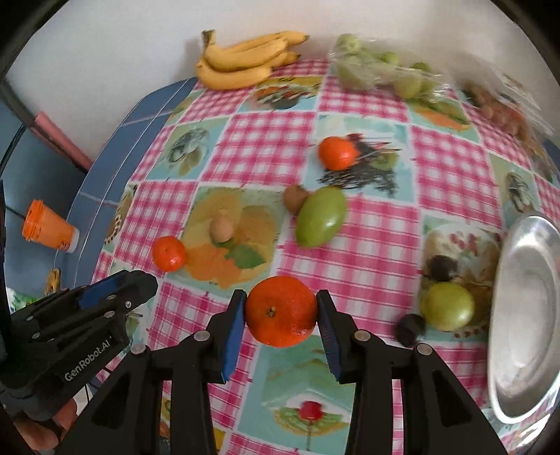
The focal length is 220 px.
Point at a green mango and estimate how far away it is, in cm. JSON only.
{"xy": [321, 216], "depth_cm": 16.1}
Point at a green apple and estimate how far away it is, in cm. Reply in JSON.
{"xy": [447, 306], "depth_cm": 11.4}
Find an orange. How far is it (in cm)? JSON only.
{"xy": [281, 311], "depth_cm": 10.1}
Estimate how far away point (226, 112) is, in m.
0.28
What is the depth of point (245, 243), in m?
0.20
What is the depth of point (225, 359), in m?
0.07
